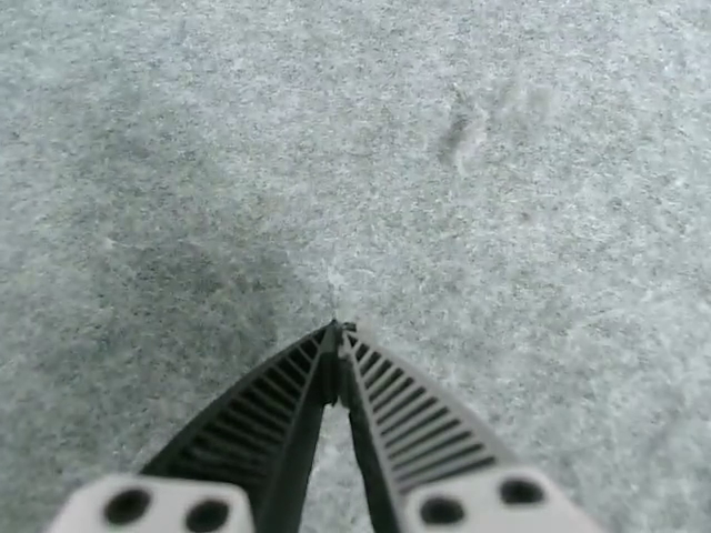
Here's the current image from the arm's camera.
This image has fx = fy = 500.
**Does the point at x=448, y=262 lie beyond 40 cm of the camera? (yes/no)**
No.

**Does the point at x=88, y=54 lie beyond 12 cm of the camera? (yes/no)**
Yes.

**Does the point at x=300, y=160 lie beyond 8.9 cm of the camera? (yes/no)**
Yes.

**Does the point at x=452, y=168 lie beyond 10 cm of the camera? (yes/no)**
Yes.

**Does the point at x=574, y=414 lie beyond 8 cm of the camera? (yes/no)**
Yes.

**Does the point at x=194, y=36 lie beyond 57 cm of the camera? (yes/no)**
No.

